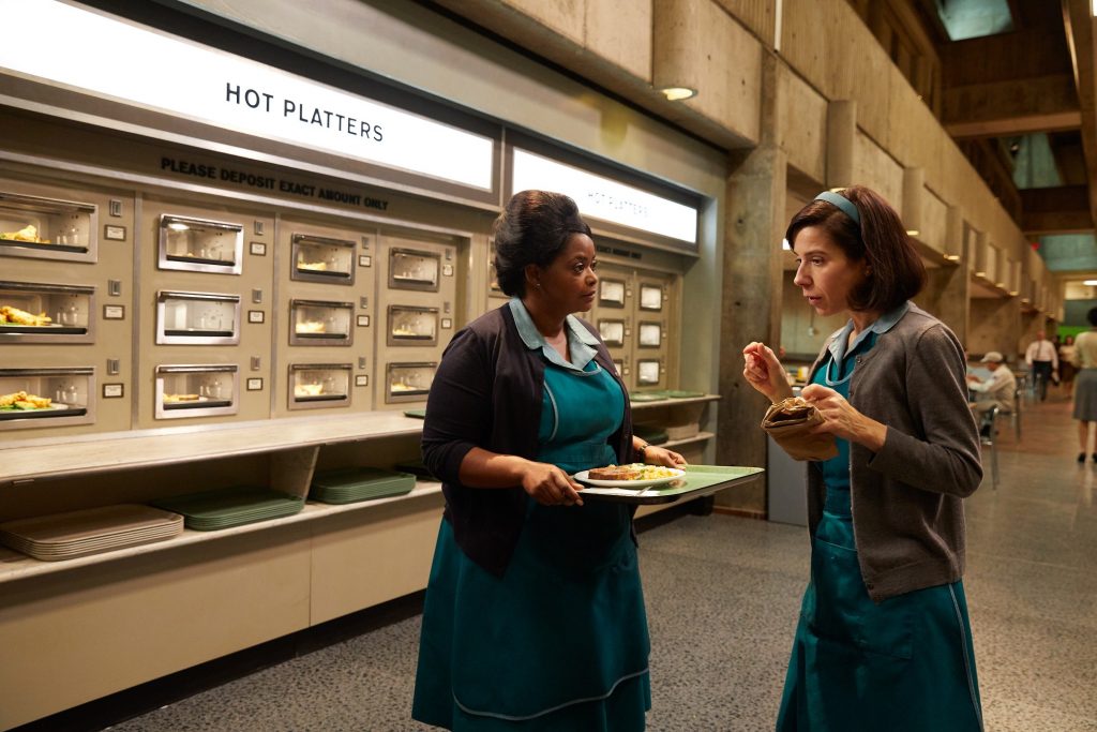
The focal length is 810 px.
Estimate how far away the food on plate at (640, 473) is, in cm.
188.4
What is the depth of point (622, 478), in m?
1.81
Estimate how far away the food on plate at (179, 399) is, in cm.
375.8
